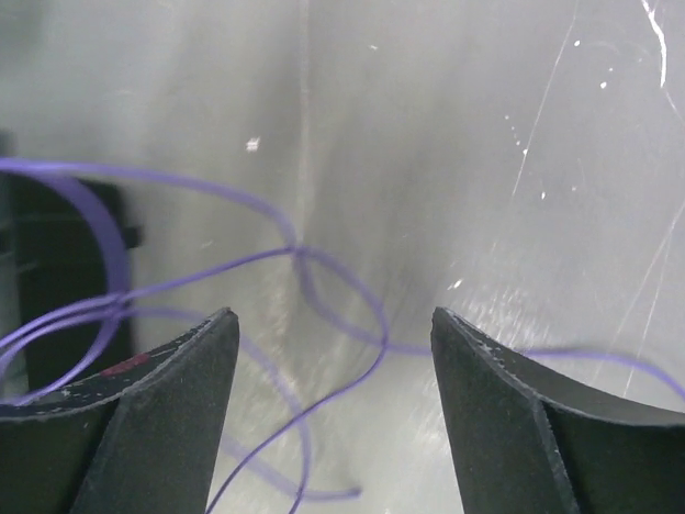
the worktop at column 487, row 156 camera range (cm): 18.9
